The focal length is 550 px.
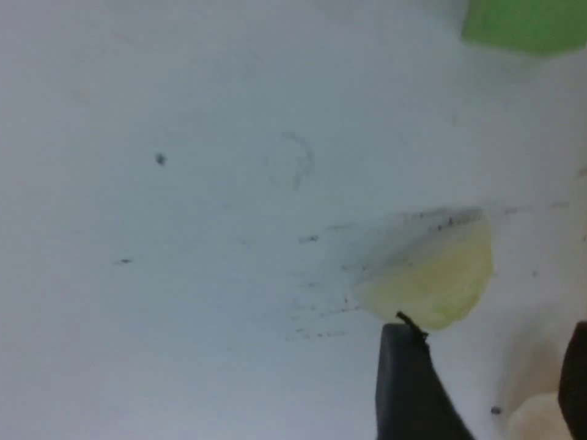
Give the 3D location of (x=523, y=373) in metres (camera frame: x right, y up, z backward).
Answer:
(0.099, -0.066, -0.241)

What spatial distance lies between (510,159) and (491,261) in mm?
43

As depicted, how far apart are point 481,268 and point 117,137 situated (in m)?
0.165

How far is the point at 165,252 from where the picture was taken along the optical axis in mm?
242

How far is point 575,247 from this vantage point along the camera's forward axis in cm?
23.2

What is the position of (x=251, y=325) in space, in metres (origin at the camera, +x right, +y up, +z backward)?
(-0.019, -0.047, -0.244)

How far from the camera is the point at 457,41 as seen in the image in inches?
8.92

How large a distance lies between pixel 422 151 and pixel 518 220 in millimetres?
49

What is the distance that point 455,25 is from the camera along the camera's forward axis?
226 mm

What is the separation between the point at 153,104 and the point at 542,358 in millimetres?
198

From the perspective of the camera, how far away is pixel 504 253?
0.769 ft

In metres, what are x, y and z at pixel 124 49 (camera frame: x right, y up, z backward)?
(-0.071, 0.072, -0.233)

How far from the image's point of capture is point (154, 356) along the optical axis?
9.77 inches

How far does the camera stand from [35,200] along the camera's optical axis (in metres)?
0.241

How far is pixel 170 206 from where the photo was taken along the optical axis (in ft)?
0.784

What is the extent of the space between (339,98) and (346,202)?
0.143ft

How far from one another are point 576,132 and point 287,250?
0.416 feet

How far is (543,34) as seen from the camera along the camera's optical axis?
0.194 meters
